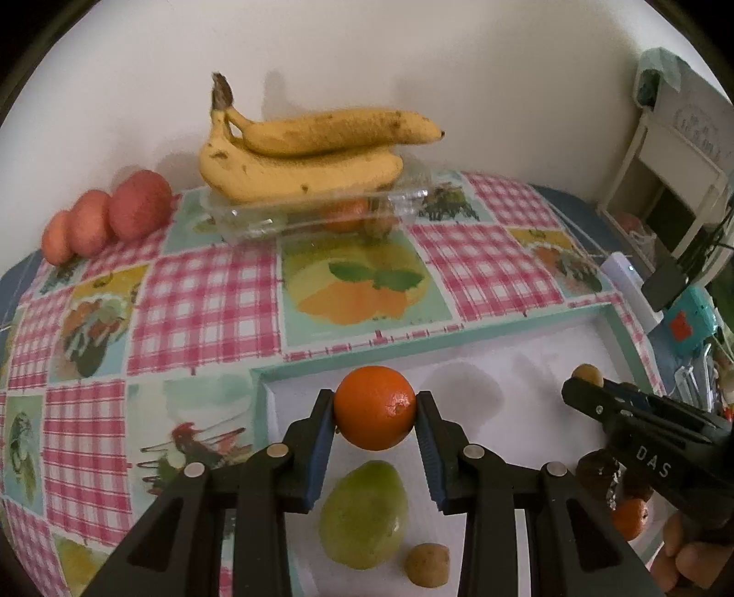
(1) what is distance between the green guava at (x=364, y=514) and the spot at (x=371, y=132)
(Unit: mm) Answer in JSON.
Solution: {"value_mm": 258}
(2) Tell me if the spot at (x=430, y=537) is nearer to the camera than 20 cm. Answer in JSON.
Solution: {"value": true}
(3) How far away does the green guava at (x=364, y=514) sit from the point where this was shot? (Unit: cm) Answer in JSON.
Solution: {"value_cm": 9.6}
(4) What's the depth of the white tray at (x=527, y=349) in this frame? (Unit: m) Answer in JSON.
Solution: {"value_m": 0.188}
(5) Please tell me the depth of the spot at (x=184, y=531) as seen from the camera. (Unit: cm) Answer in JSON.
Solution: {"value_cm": 3.9}
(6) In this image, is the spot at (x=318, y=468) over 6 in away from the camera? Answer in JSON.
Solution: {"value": false}
